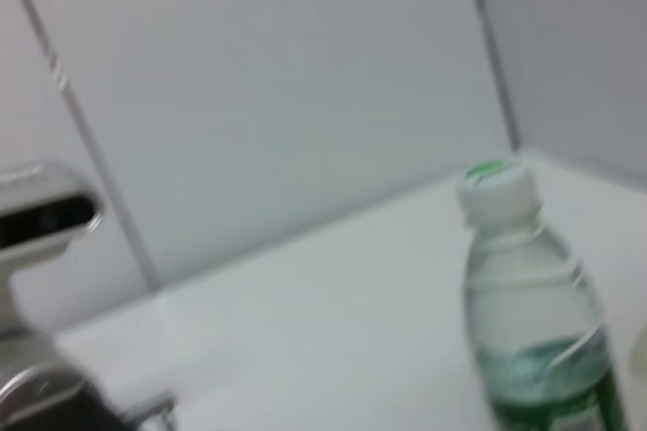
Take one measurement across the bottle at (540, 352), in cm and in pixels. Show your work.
Real size ≈ 5.7 cm
Edge pixels: (479, 372), (605, 332)
Size in the image = √((605 − 479)² + (372 − 332)²) = 132 px
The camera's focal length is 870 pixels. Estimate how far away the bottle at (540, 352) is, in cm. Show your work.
Distance = focal length × real size ÷ size in the image = 870 × 5.7 ÷ 132 = 37.6 cm
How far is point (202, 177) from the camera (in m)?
0.839
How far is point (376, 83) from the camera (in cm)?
86.1
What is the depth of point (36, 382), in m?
0.364
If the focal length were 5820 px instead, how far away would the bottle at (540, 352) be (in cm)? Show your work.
Distance = focal length × real size ÷ size in the image = 5820 × 5.7 ÷ 132 = 251.3 cm
